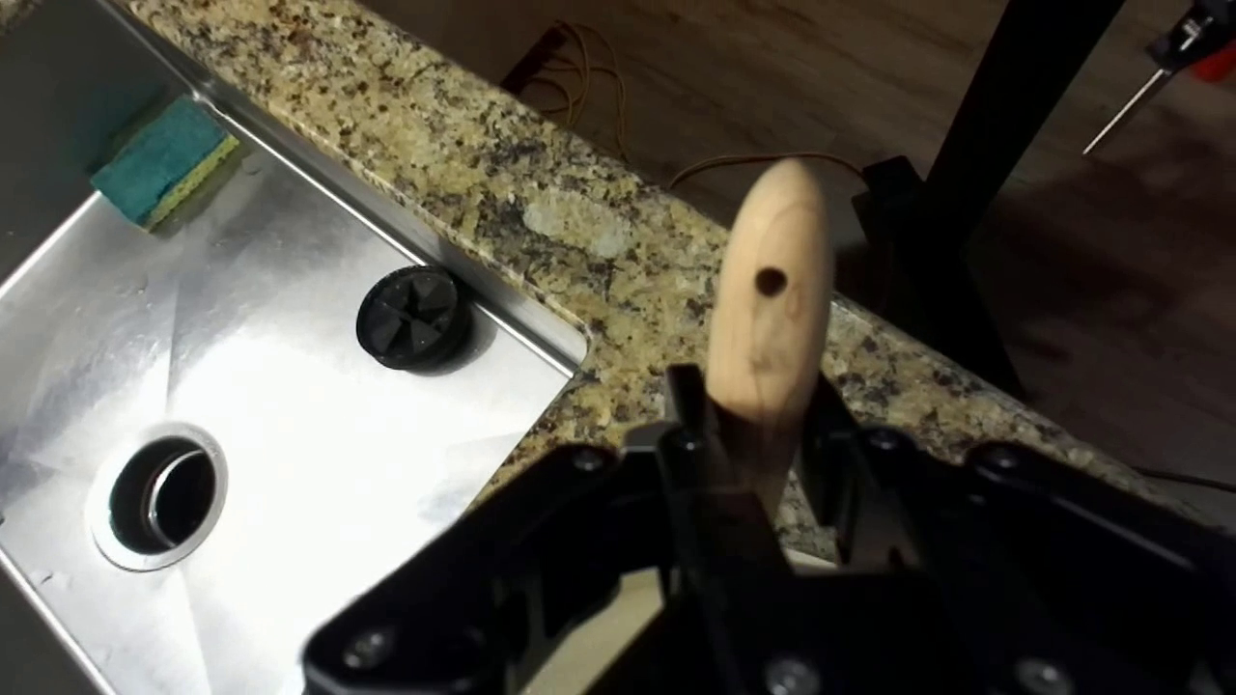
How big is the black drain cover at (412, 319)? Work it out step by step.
True size ~ 8.2 cm
Opposite edges: (368, 351), (459, 288)
Apparent size = sqrt((459 - 368)**2 + (351 - 288)**2) = 111 px
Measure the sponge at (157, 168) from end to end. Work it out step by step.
True size ~ 10.9 cm
Opposite edges: (118, 208), (209, 116)
Apparent size = sqrt((209 - 118)**2 + (208 - 116)**2) = 129 px
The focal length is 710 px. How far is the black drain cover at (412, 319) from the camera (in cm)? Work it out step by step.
Depth = focal length * true size / apparent size = 710 * 8.2 / 111 = 52.5 cm
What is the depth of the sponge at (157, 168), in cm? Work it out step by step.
Depth = focal length * true size / apparent size = 710 * 10.9 / 129 = 60.0 cm
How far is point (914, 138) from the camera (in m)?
1.275
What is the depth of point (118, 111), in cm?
61.2
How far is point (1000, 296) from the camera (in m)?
1.180
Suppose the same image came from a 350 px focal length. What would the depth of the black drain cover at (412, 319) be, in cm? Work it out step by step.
Depth = focal length * true size / apparent size = 350 * 8.2 / 111 = 25.9 cm
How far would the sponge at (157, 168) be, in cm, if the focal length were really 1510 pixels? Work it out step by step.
Depth = focal length * true size / apparent size = 1510 * 10.9 / 129 = 127.6 cm
